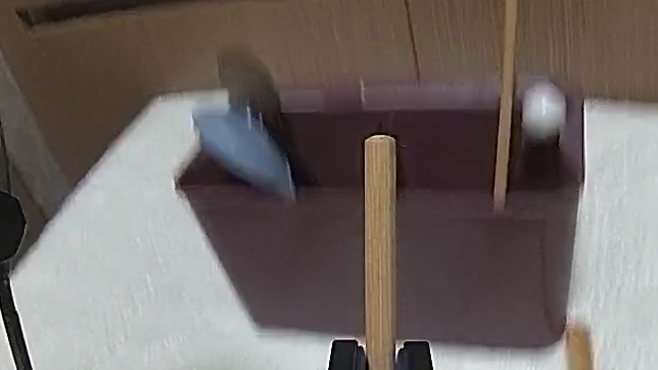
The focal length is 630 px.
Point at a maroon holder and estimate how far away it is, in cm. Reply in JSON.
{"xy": [481, 274], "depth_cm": 27.3}
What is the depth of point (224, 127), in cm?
31.5
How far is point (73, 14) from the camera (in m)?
0.582
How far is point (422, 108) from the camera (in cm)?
31.3
